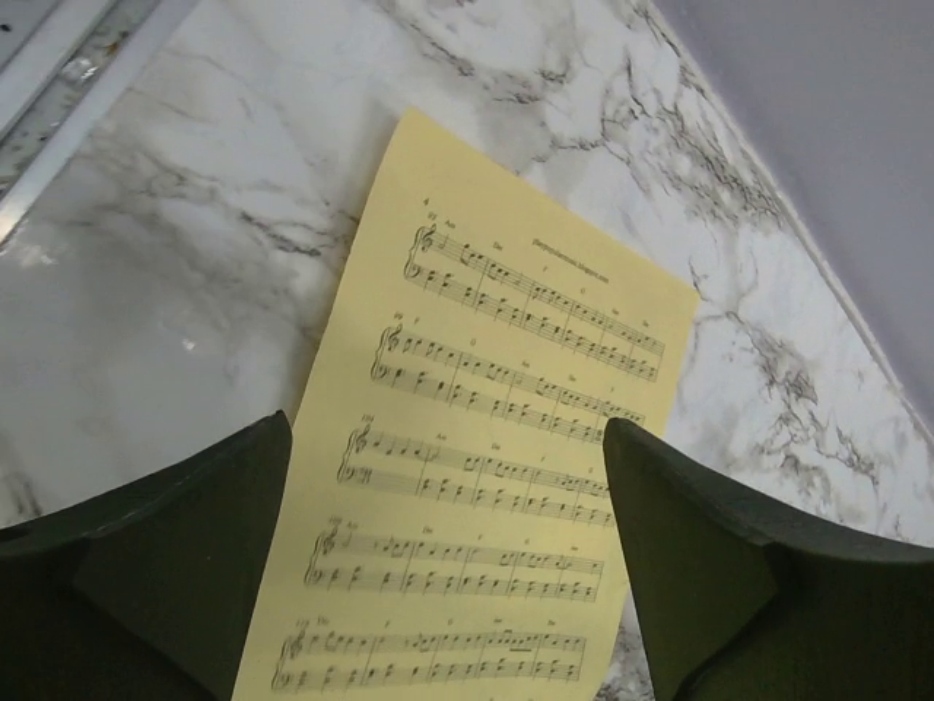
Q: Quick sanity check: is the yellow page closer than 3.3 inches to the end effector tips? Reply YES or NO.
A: NO
